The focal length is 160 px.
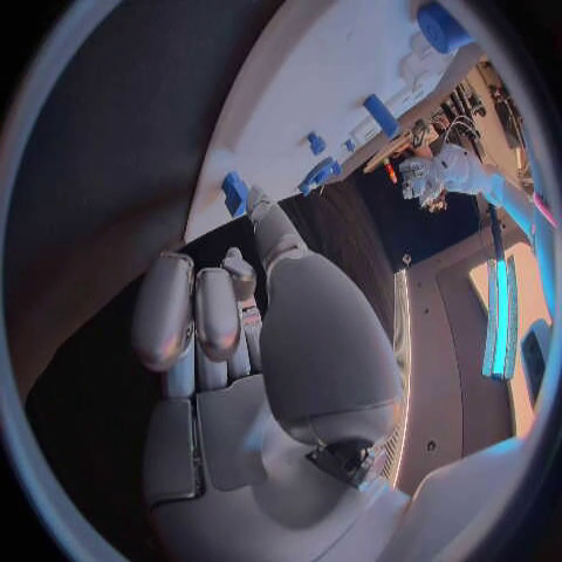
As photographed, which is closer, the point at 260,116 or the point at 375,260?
the point at 260,116

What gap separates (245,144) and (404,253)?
3.128 metres

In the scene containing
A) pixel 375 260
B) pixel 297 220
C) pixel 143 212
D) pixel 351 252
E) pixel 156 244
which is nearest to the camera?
pixel 143 212

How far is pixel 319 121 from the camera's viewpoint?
10.0 centimetres

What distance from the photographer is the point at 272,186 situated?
0.203m

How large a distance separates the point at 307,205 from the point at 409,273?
2.438 m

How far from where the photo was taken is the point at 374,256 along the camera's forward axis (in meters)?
1.712

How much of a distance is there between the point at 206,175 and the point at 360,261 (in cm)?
149.8

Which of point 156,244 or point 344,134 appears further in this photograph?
point 344,134

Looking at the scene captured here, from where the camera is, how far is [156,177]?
0.072m

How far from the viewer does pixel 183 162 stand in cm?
7.9

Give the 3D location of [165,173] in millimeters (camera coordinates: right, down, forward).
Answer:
(-70, -54, 76)

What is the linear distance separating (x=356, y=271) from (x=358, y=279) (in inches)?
2.35

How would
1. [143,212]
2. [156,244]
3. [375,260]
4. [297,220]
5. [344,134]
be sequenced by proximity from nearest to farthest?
[143,212] → [156,244] → [344,134] → [297,220] → [375,260]

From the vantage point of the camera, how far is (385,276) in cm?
189.6

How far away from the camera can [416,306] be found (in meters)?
1.768

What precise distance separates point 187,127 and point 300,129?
0.079 meters

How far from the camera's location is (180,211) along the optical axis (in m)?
0.118

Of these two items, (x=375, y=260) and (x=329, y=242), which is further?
(x=375, y=260)

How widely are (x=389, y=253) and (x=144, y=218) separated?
3.098m

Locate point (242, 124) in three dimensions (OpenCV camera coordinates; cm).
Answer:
(-1.8, -6.7, 6.7)

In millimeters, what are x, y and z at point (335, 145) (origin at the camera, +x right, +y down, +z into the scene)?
(93, -173, 205)

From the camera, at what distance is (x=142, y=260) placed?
122mm
